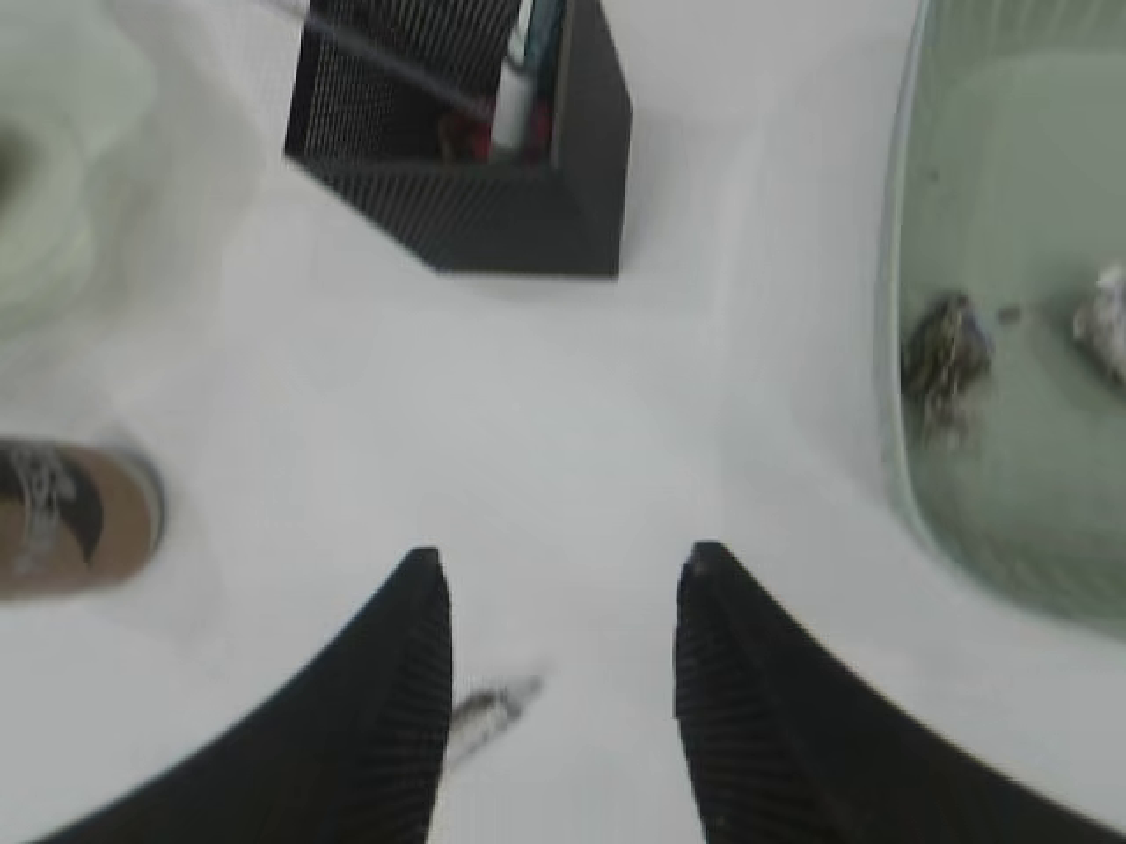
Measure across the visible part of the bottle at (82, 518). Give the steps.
Real span ~ 5.0 cm
Edges: (82, 445), (82, 591)
Apparent span = 591 - 445 = 146 px
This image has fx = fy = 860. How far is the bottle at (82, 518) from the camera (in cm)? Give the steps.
Distance = focal length * real span / apparent span = 860 * 5.0 / 146 = 29.5 cm
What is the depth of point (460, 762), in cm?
29.1
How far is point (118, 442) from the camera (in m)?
0.34
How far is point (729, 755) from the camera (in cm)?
9.3
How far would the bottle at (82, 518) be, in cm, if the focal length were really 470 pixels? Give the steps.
Distance = focal length * real span / apparent span = 470 * 5.0 / 146 = 16.1 cm
